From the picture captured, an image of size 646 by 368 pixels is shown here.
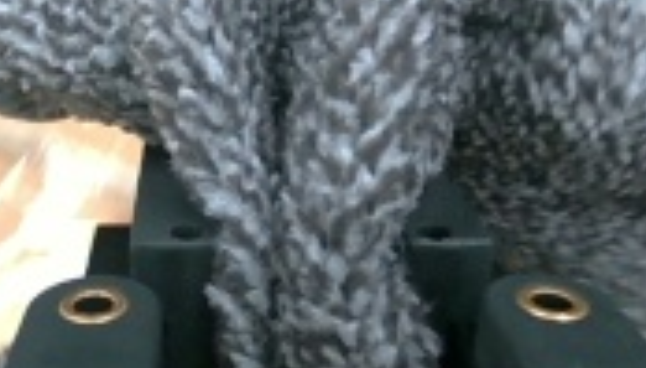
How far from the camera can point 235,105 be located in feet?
0.285

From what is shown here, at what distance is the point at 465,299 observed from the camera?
0.089m

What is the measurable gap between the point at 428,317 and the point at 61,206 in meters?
0.352

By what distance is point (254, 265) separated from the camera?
0.085 meters

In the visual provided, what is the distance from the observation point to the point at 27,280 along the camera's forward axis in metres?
0.376

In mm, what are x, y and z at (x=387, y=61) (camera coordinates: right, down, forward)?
(6, -13, 86)

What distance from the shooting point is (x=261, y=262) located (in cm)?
8.5

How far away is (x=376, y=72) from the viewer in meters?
0.086

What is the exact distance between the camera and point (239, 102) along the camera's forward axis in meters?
0.087

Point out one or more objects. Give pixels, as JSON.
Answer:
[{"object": "knit", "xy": [276, 61]}]

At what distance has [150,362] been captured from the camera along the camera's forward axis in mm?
69

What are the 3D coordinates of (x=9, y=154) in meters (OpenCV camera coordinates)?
(-0.174, -0.017, 0.430)

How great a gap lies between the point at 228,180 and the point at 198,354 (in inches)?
0.76

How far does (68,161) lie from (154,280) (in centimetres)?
36.7
